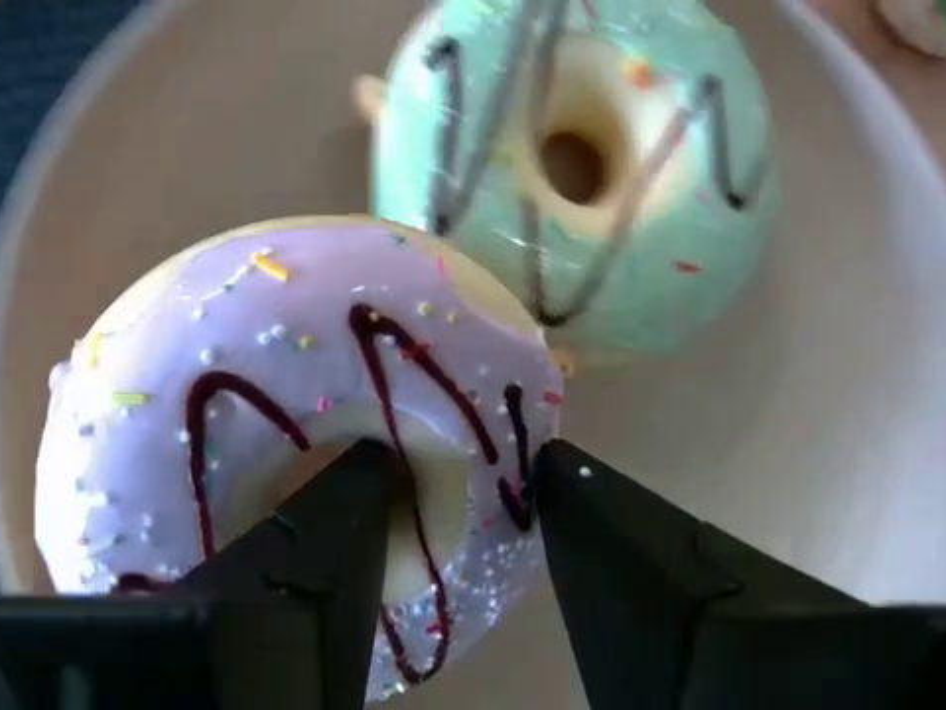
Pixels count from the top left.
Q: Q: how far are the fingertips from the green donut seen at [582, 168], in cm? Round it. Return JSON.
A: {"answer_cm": 7}
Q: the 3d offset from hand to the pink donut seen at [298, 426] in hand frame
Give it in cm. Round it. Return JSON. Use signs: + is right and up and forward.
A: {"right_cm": -3, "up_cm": 2, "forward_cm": -1}
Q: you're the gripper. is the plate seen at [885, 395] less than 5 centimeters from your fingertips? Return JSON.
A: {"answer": false}
